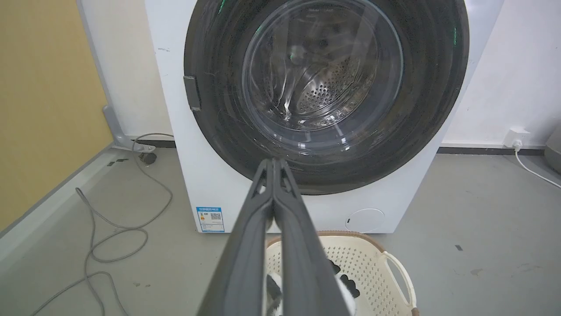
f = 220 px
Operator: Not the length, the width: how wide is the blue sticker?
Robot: 6.8 cm.
